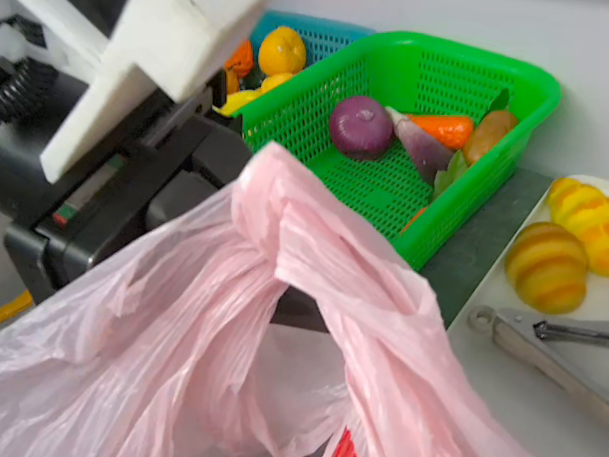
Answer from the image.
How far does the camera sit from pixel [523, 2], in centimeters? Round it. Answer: I'd say 56 cm.
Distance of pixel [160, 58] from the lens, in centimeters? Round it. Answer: I'd estimate 14 cm.
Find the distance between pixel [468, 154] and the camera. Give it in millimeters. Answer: Pixel [468, 154] sits about 549 mm away.
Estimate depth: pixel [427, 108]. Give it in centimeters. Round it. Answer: The depth is 69 cm.
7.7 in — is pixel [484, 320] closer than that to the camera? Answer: no
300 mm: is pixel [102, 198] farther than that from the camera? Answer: no
